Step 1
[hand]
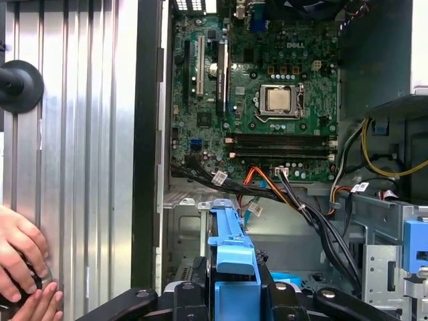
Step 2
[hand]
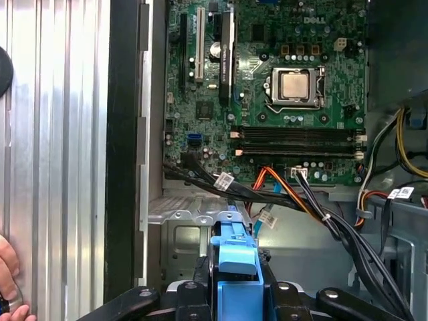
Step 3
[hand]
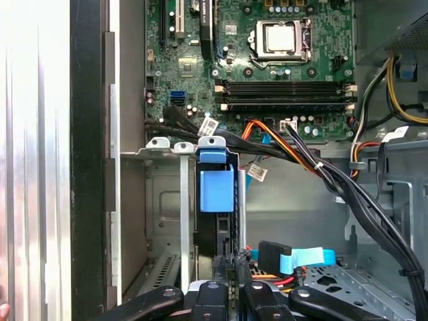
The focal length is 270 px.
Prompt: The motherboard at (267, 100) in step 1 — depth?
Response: 387 mm

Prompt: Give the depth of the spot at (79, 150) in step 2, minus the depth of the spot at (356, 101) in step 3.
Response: 55 mm

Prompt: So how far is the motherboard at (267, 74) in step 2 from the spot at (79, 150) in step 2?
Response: 261 mm

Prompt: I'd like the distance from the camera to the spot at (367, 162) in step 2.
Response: 324 mm

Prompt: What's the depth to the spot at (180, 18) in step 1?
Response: 394 mm

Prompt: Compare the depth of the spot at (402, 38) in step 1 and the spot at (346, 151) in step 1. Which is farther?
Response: The spot at (346, 151) in step 1

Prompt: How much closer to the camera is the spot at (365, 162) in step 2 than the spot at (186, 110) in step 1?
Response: 68 mm

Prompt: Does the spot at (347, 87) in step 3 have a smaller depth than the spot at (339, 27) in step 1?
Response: Yes

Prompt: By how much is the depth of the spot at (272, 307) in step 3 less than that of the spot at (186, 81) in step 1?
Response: 297 mm

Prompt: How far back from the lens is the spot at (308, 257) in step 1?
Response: 407 mm

